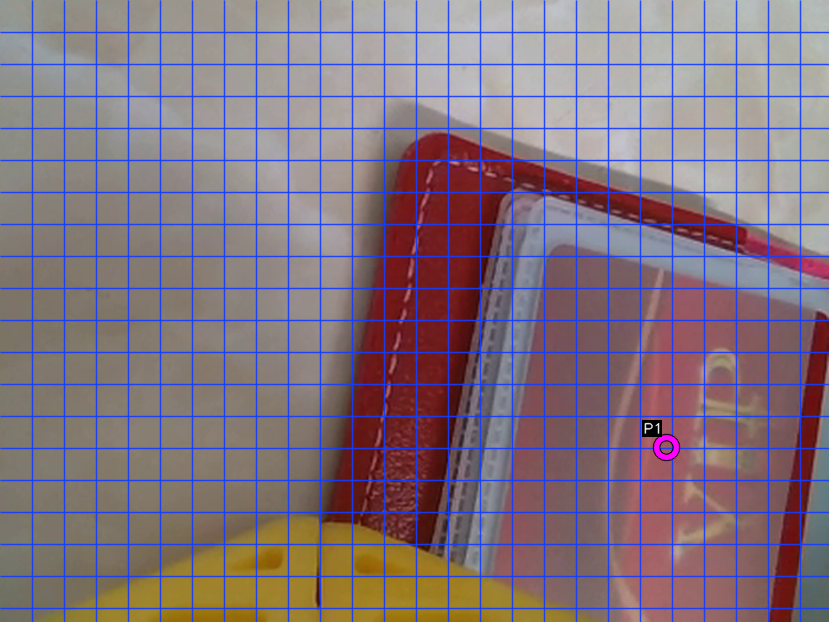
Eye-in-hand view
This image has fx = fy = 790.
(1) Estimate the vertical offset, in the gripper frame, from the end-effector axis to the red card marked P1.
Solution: up 0.3cm
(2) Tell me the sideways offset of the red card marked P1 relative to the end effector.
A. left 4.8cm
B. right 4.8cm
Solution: B.
